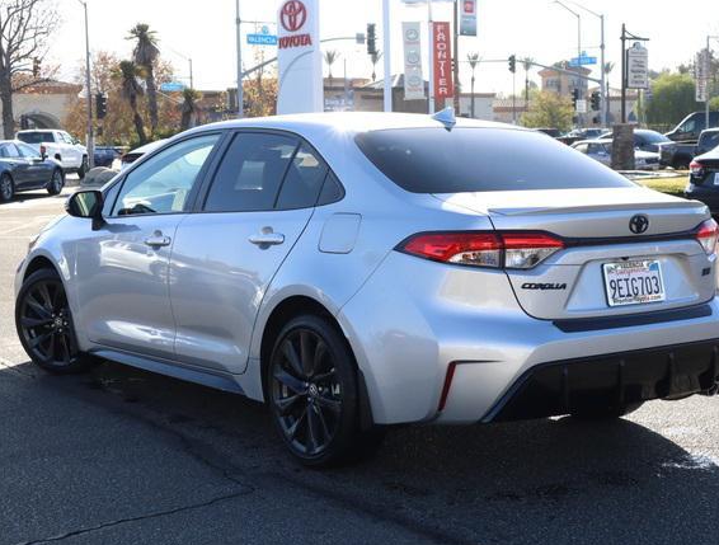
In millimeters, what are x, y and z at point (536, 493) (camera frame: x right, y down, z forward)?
(746, 931, 4535)

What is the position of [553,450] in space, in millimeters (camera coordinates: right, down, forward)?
(929, 853, 5167)

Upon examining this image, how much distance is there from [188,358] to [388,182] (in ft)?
5.20

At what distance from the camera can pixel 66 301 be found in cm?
685

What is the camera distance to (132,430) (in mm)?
5646

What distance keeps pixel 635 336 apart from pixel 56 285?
4.00 metres

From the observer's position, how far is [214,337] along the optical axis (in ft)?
17.7

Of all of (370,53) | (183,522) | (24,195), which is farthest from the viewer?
(370,53)

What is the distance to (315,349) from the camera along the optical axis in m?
4.81

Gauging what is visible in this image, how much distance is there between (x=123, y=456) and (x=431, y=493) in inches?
60.5

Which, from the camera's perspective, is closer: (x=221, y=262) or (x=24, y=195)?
(x=221, y=262)

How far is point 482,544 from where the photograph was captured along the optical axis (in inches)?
155

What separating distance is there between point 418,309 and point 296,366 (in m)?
0.84

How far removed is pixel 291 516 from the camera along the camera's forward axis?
14.0 ft

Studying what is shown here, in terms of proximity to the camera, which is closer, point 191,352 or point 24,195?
point 191,352

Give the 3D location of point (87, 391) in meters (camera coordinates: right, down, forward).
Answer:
(-1.66, 0.73, 6.57)

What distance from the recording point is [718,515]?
4.23m

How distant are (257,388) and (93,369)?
237cm

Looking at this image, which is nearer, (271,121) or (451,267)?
(451,267)

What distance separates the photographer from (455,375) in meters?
4.27

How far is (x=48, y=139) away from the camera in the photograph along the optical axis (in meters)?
41.1

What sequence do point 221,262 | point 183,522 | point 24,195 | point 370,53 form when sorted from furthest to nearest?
1. point 370,53
2. point 24,195
3. point 221,262
4. point 183,522

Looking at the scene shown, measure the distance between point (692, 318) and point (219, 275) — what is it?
2241 mm
